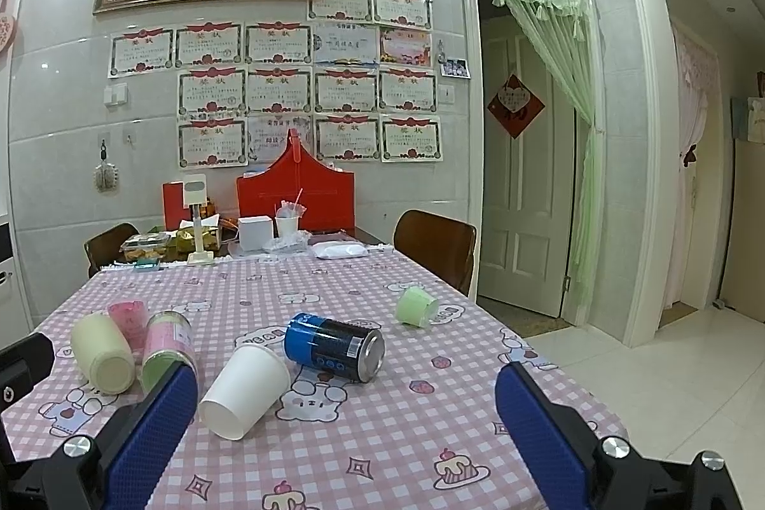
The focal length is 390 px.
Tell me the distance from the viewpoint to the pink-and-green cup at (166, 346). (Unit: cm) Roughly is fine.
about 40cm

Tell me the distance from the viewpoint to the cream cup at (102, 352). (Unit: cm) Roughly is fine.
about 38cm

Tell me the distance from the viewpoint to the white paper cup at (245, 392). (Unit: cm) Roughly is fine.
about 35cm

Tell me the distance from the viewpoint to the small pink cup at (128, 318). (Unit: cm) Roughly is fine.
about 50cm

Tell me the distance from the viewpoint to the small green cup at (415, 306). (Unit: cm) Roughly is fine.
about 59cm

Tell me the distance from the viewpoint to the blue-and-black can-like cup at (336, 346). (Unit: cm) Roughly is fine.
about 45cm

